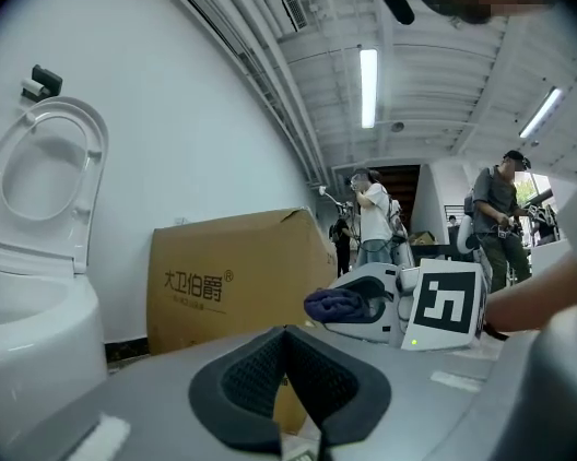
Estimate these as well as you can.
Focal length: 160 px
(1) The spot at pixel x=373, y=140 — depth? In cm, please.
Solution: Its depth is about 269.2 centimeters.
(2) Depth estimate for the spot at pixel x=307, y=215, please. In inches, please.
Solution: Its depth is about 16.9 inches.
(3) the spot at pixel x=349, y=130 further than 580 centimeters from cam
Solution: no
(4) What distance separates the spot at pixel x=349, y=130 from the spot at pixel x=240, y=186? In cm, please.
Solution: Roughly 227.1 centimeters in a straight line.
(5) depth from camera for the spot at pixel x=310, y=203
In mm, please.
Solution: Close to 3897 millimeters.
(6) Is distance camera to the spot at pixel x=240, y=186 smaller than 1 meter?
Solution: no
